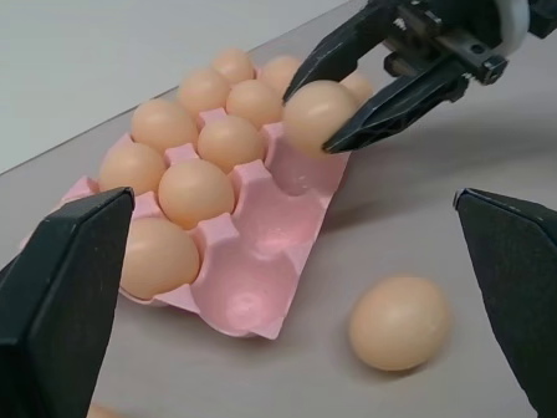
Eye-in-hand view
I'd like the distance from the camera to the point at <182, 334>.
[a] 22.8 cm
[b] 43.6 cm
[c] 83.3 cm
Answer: a
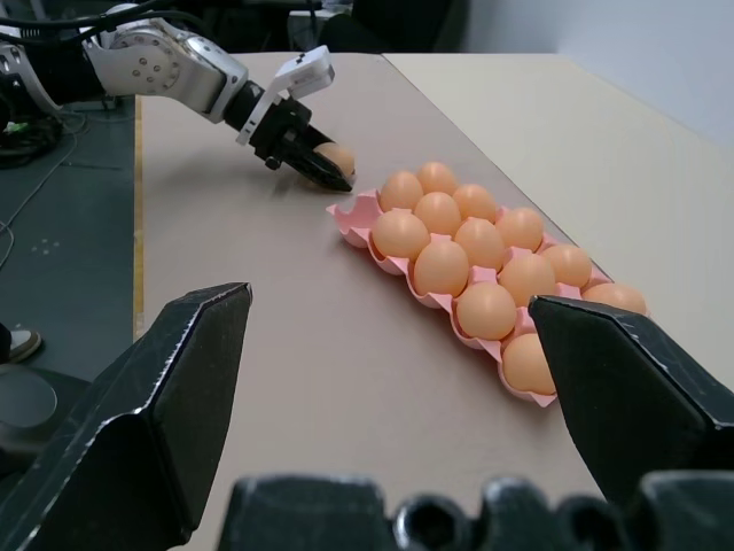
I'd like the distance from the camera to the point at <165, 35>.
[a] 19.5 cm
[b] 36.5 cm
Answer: b
